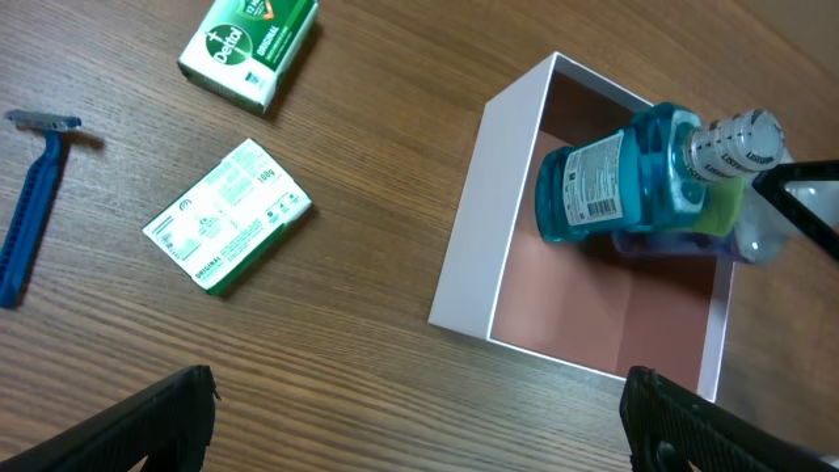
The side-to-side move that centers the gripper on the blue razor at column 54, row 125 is 8.2 inches left.
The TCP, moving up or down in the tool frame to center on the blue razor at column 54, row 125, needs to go 0.9 inches up.
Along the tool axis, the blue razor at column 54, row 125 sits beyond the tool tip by 6.8 inches.
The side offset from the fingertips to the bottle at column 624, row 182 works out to 5.1 inches right.
